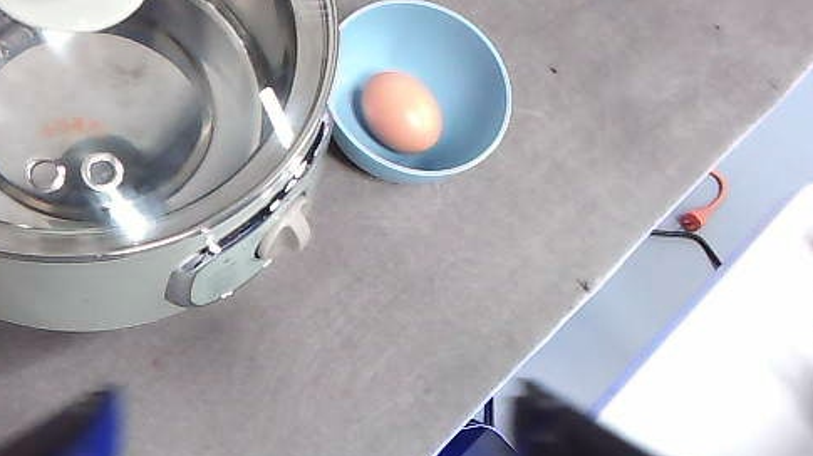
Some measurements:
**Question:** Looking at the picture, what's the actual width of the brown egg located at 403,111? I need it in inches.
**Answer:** About 2 inches, judging by the image.

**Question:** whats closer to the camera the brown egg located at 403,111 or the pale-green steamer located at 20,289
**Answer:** The pale-green steamer is closer to the camera.

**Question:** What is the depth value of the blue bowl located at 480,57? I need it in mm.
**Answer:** It's about 474 millimetres away.

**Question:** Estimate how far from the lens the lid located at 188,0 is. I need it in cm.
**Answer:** 46 centimetres from the camera.

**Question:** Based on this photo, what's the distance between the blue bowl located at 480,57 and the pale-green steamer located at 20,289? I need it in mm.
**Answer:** I'd say 302 millimetres.

